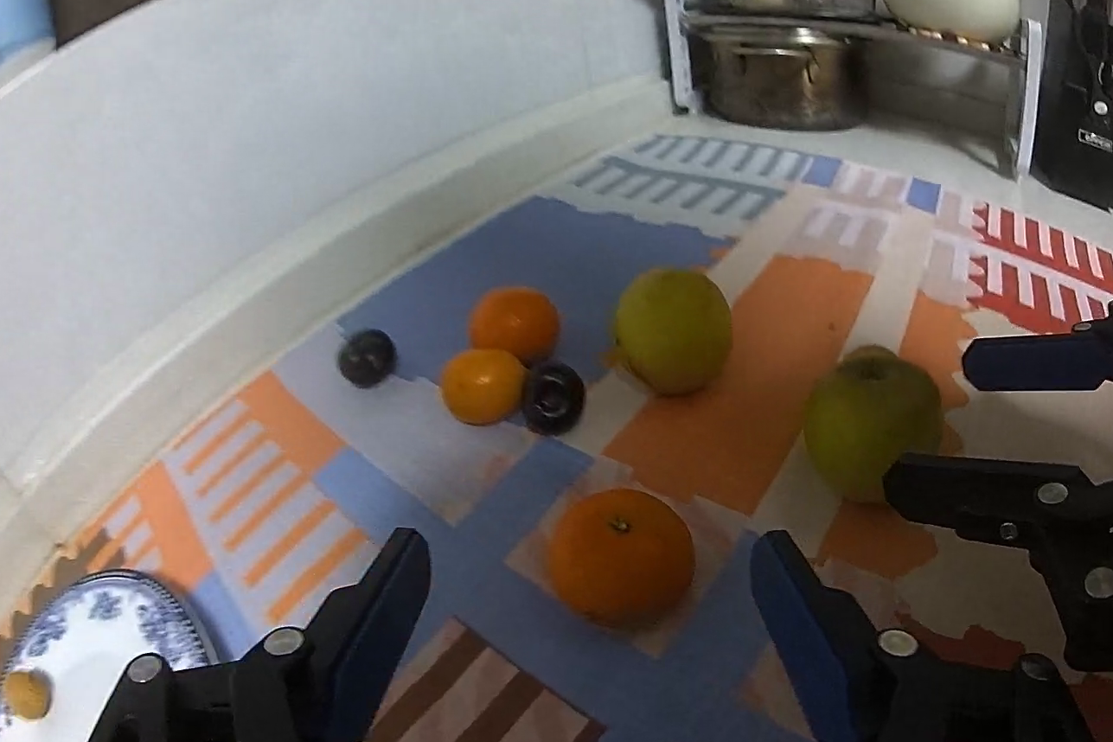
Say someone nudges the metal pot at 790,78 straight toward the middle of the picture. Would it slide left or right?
Left
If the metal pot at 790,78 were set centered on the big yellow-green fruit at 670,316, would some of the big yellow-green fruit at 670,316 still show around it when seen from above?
No
